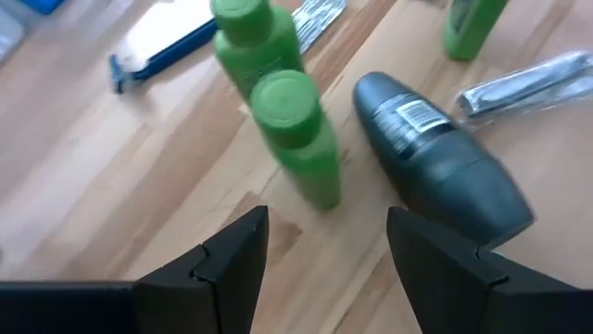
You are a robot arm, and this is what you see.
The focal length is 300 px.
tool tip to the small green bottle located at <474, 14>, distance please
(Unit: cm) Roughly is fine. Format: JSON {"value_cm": 14}
